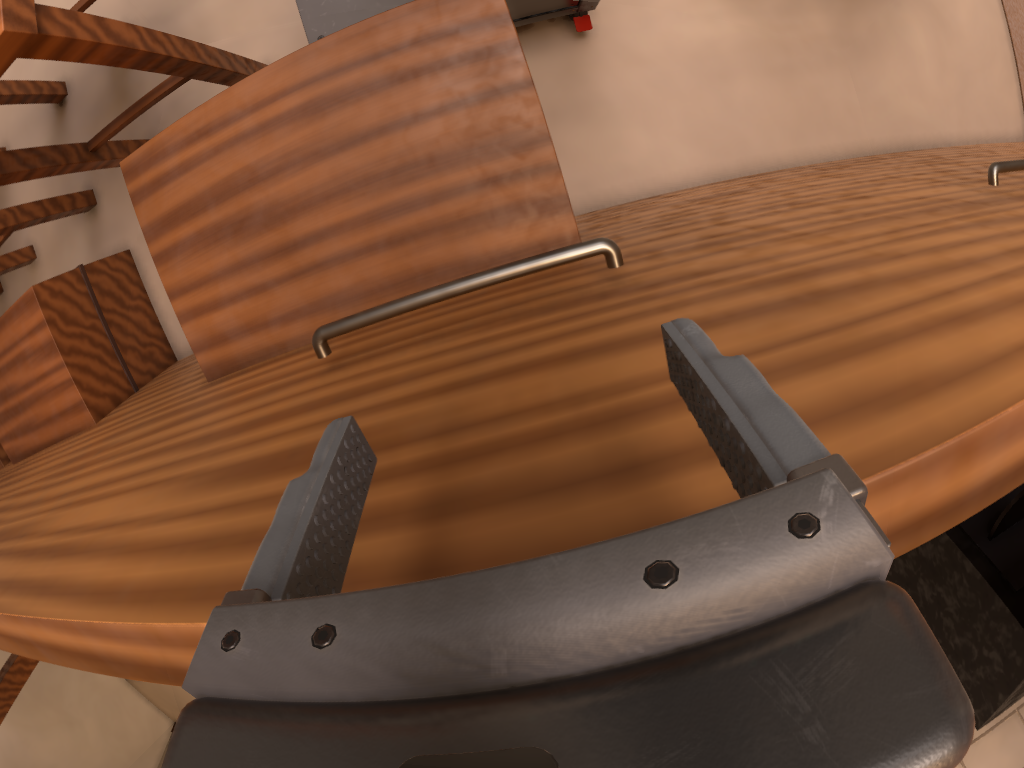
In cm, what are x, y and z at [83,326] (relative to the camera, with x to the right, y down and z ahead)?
(-91.4, -12.3, 76.0)

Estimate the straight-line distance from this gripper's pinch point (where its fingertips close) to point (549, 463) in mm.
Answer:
77

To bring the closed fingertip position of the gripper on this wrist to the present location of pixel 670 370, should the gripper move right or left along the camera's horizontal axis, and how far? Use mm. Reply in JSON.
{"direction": "right", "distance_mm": 49}

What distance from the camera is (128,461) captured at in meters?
0.440

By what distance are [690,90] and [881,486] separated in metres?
0.953

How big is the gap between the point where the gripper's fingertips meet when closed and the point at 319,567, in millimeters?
77

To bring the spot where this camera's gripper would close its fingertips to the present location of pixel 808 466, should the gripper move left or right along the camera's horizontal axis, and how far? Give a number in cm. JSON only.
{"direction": "right", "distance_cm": 5.5}

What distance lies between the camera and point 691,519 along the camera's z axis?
2.52 inches

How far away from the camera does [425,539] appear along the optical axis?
0.198 m

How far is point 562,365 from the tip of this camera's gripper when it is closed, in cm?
16.3

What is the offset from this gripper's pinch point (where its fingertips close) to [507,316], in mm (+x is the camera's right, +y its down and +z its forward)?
(-3, -66, 292)

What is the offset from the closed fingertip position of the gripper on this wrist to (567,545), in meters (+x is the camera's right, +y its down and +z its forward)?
(0.021, 0.055, 0.017)

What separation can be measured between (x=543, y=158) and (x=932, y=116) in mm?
1146

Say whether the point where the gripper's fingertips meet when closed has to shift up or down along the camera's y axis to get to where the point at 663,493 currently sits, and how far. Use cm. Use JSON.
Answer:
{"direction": "down", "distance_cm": 3.8}

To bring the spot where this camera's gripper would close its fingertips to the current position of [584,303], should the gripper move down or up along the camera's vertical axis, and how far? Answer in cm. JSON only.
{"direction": "up", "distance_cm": 7.3}

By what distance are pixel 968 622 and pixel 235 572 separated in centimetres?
126.0

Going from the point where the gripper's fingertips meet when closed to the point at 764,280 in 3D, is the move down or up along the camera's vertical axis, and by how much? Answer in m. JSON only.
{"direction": "up", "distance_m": 0.084}

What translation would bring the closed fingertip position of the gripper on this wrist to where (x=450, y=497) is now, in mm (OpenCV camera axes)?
(-27, 48, 66)

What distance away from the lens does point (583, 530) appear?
0.577 ft

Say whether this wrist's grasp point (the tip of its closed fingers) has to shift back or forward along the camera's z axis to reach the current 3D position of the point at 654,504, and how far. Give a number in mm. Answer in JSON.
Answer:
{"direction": "forward", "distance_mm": 21}
